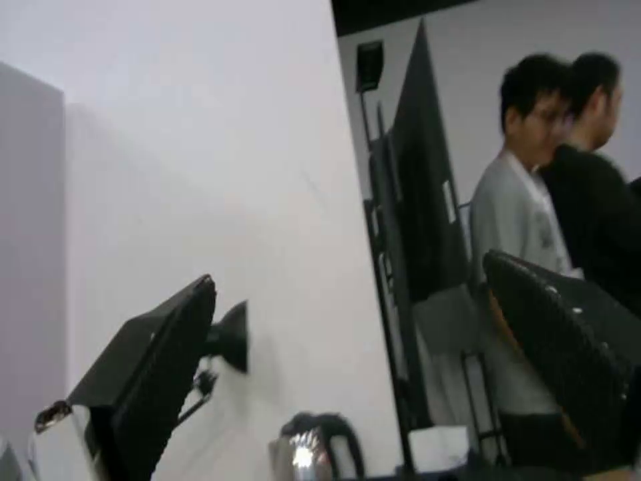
How far away from the viewer does point (37, 395) sit? Answer in cm. Tell me briefly. Roughly 75.9 cm from the viewpoint.
For this image, determine the depth of point (448, 259). Answer in cm. Tell me briefly. Roughly 80.9 cm from the viewpoint.
how far apart point (458, 260) and point (448, 259)
Answer in cm. Tell me briefly. I'd say 4.0 cm.
what is distance of point (435, 444) to the camera
Answer in cm. Tell me briefly. 74.4 cm.
What's the z-distance of point (458, 260) from the camera? Answer in cm. Tell me briefly. Roughly 77.1 cm from the viewpoint.
